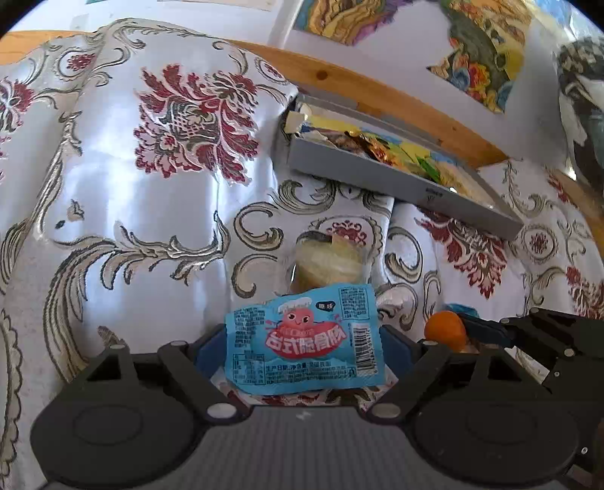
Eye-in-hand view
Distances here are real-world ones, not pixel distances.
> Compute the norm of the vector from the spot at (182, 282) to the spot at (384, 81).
About 56.6 cm
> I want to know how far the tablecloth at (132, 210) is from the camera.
About 15.6 cm
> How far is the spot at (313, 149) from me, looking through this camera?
About 26.6 cm
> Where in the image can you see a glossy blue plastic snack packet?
(304, 341)
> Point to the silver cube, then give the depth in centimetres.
There isn't a silver cube in this view.
